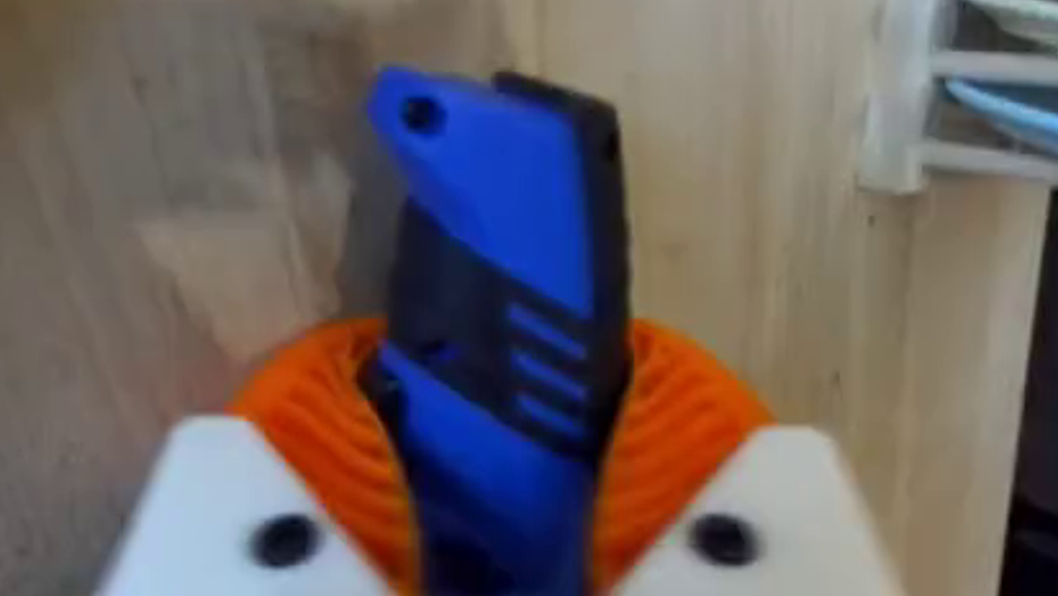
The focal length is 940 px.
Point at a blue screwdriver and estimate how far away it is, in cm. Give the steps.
Position in the image: (496, 355)
Edges: (375, 360), (627, 355)
Size in pixels = √((627 - 375)² + (360 - 355)²) = 252 px
True size ≈ 4.7 cm
Depth = focal length × true size / size in pixels = 940 × 4.7 / 252 = 17.5 cm
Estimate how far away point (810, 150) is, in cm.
27.1
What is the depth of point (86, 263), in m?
0.159
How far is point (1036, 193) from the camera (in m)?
0.365
